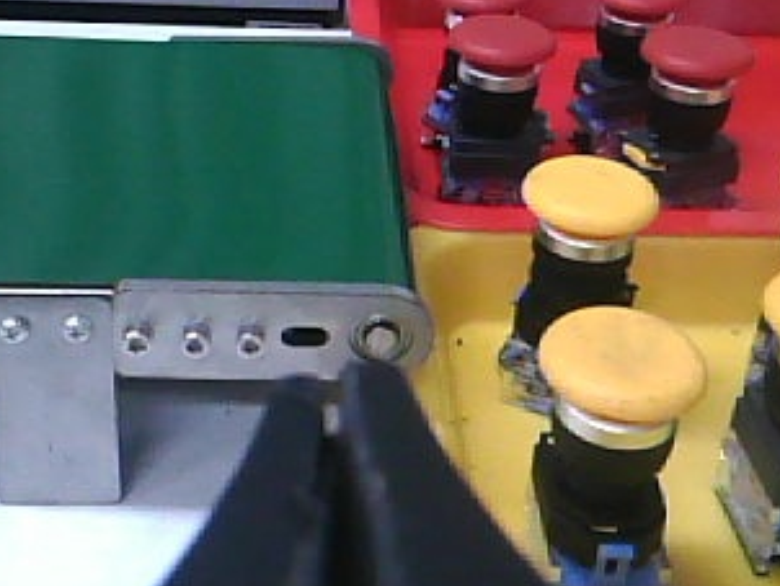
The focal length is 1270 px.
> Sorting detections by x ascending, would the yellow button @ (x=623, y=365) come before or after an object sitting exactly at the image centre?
after
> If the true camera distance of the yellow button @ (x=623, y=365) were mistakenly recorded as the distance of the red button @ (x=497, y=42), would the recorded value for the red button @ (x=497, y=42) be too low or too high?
too low
